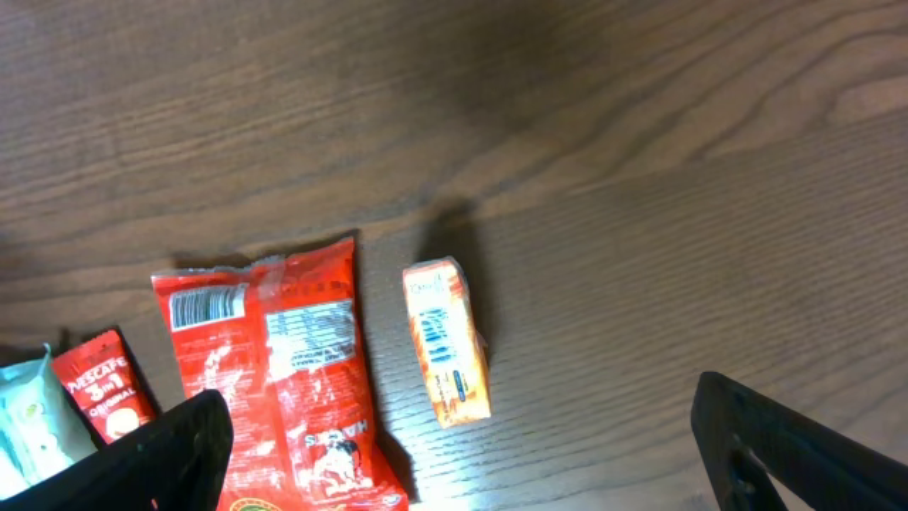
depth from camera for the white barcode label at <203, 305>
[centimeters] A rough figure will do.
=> 24 cm
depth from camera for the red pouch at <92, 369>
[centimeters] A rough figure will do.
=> 26 cm
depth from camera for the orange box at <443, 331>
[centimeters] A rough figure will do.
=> 21 cm
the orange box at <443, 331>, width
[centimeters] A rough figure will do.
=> 3 cm
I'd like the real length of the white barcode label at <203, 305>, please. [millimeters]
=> 39 mm
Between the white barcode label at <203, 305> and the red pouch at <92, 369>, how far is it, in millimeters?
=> 87 mm
